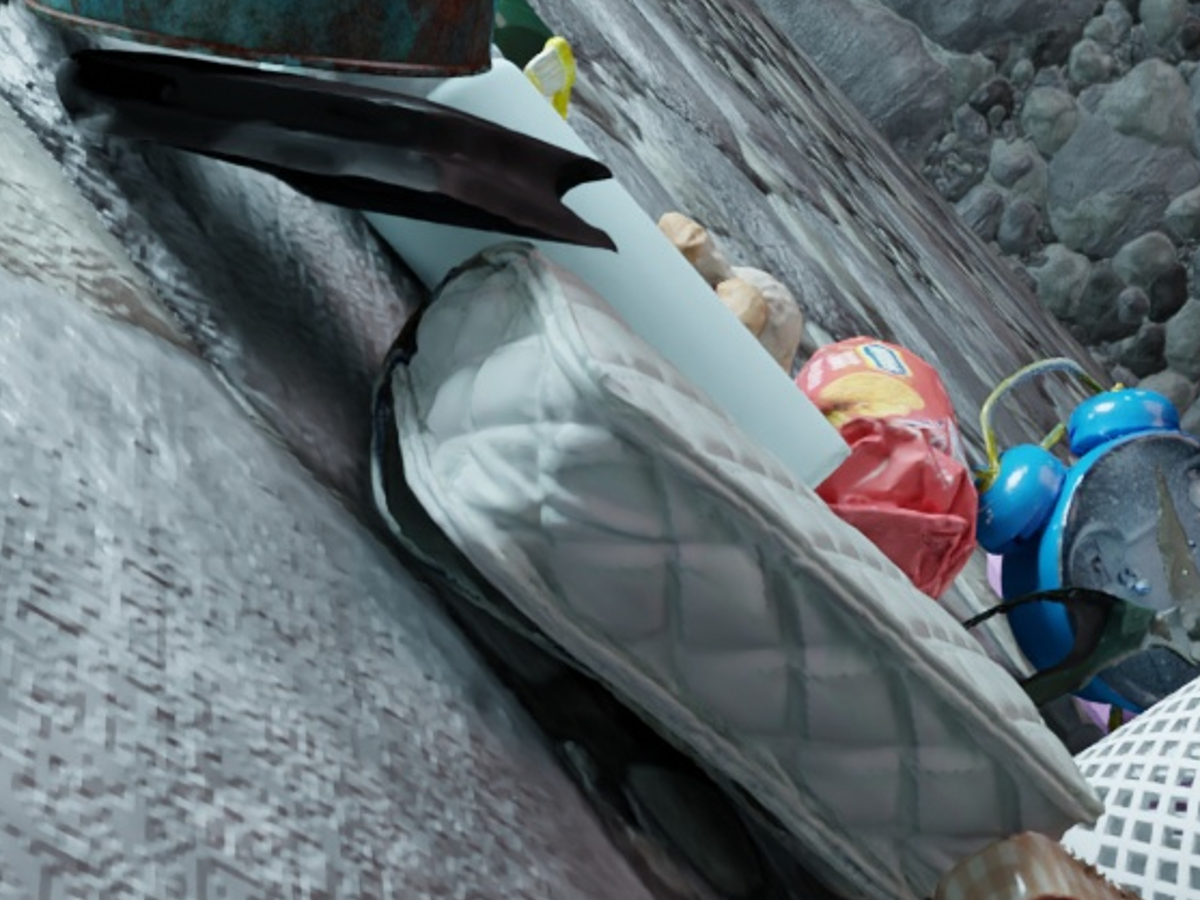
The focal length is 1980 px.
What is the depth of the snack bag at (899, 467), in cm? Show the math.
Edge pixels: (859, 337), (932, 598)
Real size across the view ≈ 10.6 cm
Size in the image = sqrt((932 - 859)^2 + (598 - 337)^2) = 271 px
Distance = focal length * real size / size in the image = 1980 * 10.6 / 271 = 77.4 cm
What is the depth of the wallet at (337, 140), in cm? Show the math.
Edge pixels: (56, 79), (610, 179)
Real size across the view ≈ 13.9 cm
Size in the image = sqrt((610 - 56)^2 + (179 - 79)^2) = 563 px
Distance = focal length * real size / size in the image = 1980 * 13.9 / 563 = 48.9 cm
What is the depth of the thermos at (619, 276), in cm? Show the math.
Edge pixels: (448, 79), (805, 484)
Real size across the view ≈ 16.4 cm
Size in the image = sqrt((805 - 448)^2 + (484 - 79)^2) = 540 px
Distance = focal length * real size / size in the image = 1980 * 16.4 / 540 = 60.1 cm
